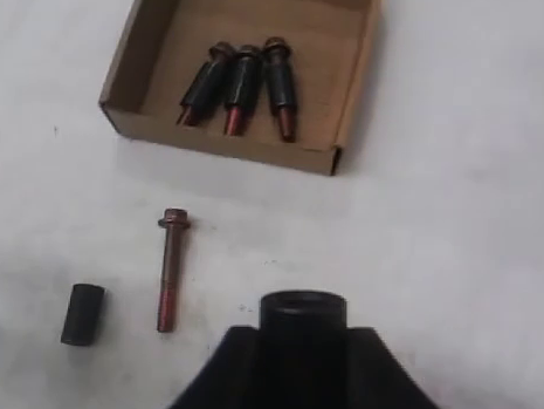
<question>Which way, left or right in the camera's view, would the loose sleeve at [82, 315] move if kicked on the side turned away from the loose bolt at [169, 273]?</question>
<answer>right</answer>
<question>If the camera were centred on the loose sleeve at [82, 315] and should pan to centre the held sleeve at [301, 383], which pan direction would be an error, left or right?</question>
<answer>left</answer>
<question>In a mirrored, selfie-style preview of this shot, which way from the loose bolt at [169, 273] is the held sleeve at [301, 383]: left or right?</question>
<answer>left</answer>
